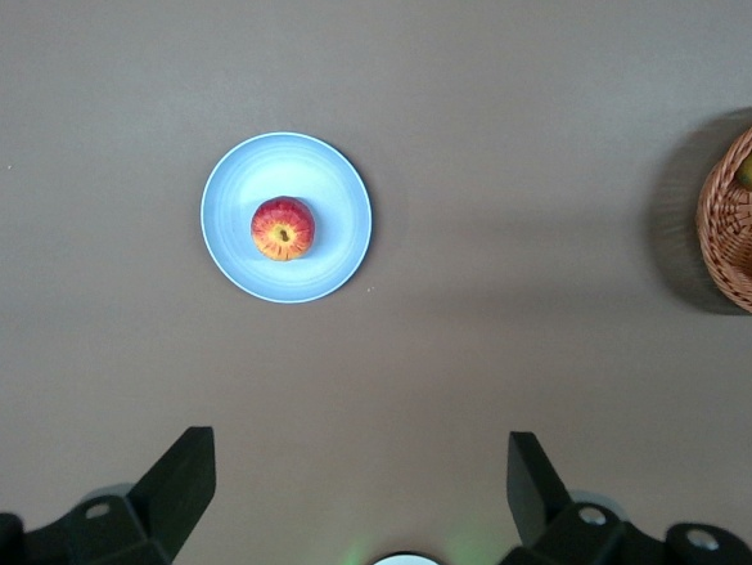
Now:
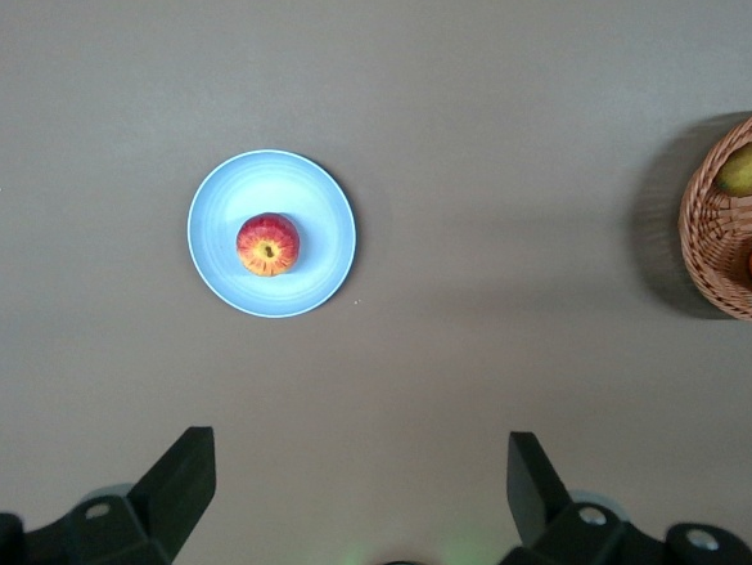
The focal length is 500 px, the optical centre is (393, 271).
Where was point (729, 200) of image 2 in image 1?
[748, 195]
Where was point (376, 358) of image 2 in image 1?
[387, 346]
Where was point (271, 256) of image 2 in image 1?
[287, 240]
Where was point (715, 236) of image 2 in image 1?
[732, 231]
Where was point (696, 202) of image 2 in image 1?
[717, 195]
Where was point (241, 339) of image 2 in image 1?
[251, 324]
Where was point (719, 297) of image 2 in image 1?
[736, 292]
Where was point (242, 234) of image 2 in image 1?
[257, 217]
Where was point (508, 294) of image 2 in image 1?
[522, 284]
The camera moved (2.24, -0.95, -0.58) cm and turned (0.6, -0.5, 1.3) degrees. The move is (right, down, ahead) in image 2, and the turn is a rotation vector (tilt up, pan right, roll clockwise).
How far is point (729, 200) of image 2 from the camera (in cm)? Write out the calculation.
Match in image 1: (748, 195)
Lens distortion: small
Without the rotation = (748, 195) rotated by (-0.6, 0.5, -1.3) degrees = (752, 192)
Disparity in x = 752 - 729 = 23 px
Pixels from centre = 752 - 393 = 359 px
Depth = (focal length · move right - pixels from centre · move ahead) / disparity = (500 · 2.24 - 359 · (-0.58)) / 23 = (1120 - (-208.22)) / 23 = 1328.22 / 23 = 57.7 cm
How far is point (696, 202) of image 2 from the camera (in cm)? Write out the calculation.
Match in image 1: (717, 195)
Lens distortion: small
Without the rotation = (717, 195) rotated by (-0.6, 0.5, -1.3) degrees = (721, 193)
Disparity in x = 721 - 696 = 25 px
Pixels from centre = 721 - 393 = 328 px
Depth = (focal length · move right - pixels from centre · move ahead) / disparity = (500 · 2.24 - 328 · (-0.58)) / 25 = (1120 - (-190.24)) / 25 = 1310.24 / 25 = 52.4 cm
